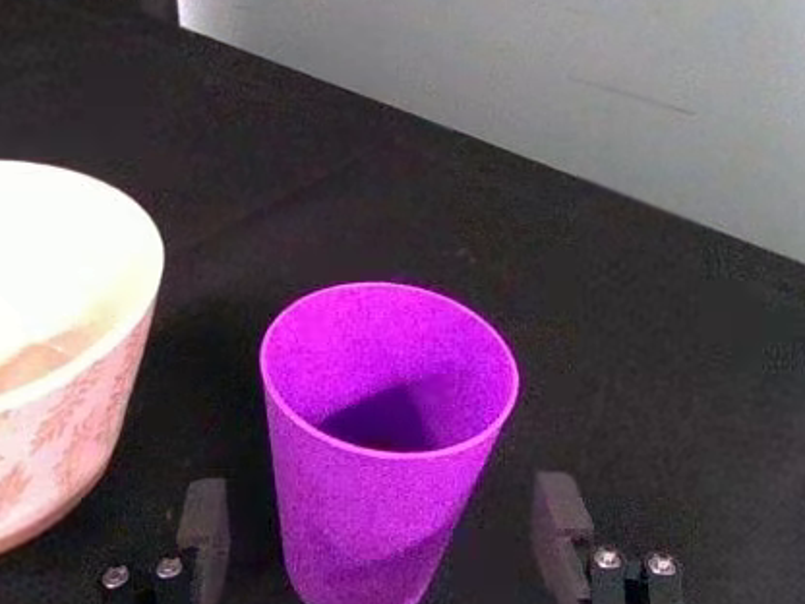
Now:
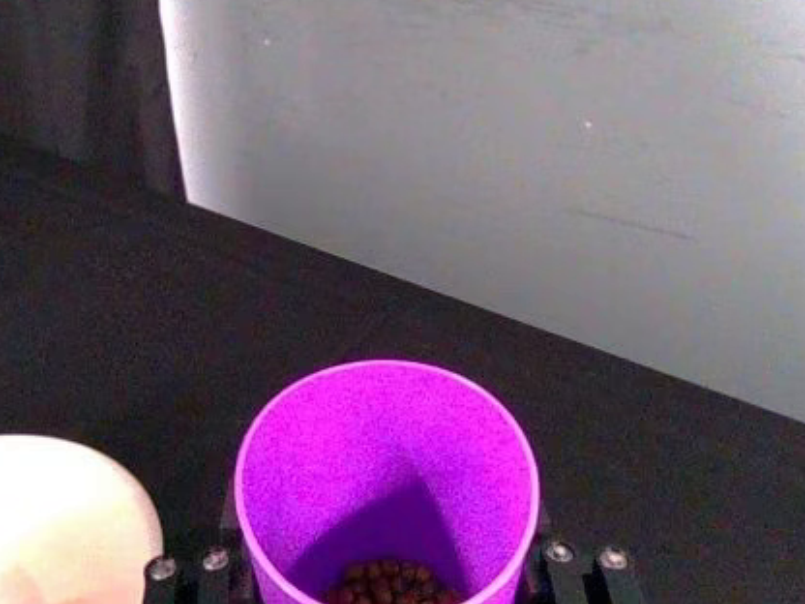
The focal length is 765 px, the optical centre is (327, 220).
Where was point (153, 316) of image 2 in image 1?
[148, 119]
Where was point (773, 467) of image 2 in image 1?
[755, 291]
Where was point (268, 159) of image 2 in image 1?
[267, 13]
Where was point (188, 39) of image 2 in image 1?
out of view
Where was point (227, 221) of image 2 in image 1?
[225, 47]
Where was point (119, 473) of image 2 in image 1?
[116, 197]
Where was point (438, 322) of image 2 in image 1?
[436, 146]
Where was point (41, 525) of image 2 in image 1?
[33, 255]
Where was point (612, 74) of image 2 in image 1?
out of view
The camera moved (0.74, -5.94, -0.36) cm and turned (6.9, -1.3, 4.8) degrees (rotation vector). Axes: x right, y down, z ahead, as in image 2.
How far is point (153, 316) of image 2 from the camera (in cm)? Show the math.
Same point in image 1: (148, 119)
Lens distortion: small
With the camera's turn undone = (148, 119) rotated by (-6.9, 1.3, -4.8) degrees = (164, 226)
Disparity in y = 226 − 316 = -90 px
Pixels from centre = 226 − 220 = 6 px
Depth = (focal length × move down − pixels from centre × move ahead) / disparity = (765 × (-5.94) − 6 × (-0.36)) / (-90) = (-4544.1 − (-2.16)) / (-90) = -4541.94 / (-90) = 50.5 cm
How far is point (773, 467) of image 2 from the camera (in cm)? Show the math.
Same point in image 1: (755, 291)
Lens distortion: small
With the camera's turn undone = (755, 291) rotated by (-6.9, 1.3, -4.8) degrees = (794, 349)
Disparity in y = 349 − 467 = -118 px
Pixels from centre = 349 − 220 = 129 px
Depth = (focal length × move down − pixels from centre × move ahead) / disparity = (765 × (-5.94) − 129 × (-0.36)) / (-118) = (-4544.1 − (-46.44)) / (-118) = -4497.66 / (-118) = 38.1 cm
